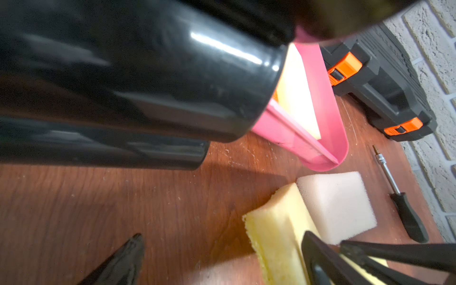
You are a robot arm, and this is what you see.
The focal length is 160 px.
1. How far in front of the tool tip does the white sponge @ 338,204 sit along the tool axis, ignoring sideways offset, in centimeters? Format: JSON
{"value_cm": 7.7}
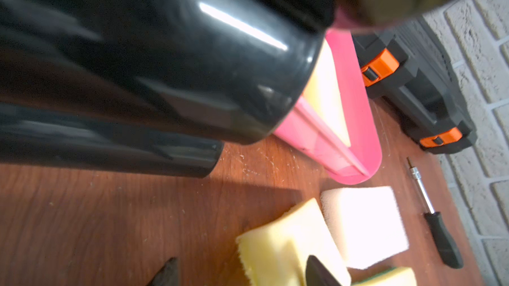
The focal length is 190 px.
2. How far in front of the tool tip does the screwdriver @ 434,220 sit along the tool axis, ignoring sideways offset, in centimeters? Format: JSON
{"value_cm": 17.4}
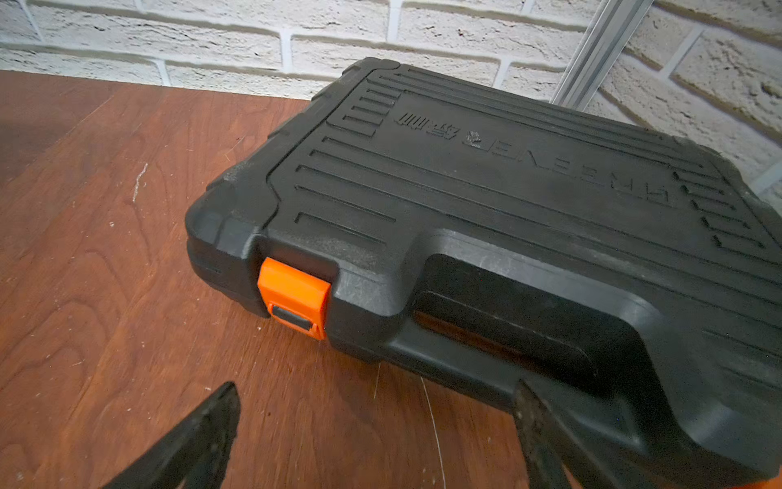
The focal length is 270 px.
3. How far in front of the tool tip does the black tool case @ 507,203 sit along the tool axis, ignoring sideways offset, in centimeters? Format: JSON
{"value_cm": 9.4}
